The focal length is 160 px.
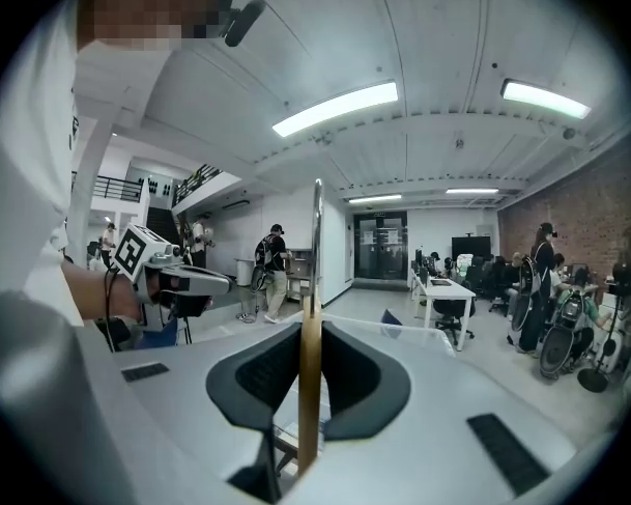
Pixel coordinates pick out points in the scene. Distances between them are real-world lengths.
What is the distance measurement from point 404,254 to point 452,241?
5.097 feet

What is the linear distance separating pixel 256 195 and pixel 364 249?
12.967 ft

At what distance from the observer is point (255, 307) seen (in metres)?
2.952

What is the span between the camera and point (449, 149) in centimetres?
175.8

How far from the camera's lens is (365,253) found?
537.7 cm

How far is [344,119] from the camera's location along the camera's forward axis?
1.577 meters

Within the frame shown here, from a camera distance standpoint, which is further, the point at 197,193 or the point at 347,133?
the point at 197,193

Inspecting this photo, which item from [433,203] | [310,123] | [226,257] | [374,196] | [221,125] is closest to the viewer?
[310,123]

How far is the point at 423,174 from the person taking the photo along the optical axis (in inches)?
107.50

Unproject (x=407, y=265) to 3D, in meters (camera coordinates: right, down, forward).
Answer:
(3.051, 0.464, 4.720)

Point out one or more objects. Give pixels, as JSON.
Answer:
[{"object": "thin metal rod", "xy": [316, 228]}]

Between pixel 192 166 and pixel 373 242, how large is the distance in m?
8.217

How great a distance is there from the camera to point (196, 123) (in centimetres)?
138.6

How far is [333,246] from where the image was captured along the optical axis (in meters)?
3.747

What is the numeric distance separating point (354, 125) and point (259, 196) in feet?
10.942

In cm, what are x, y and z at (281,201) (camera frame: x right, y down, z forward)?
(-89.1, -131.8, 388.2)

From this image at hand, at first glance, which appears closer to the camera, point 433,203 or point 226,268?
point 433,203

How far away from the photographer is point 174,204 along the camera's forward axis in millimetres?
5423
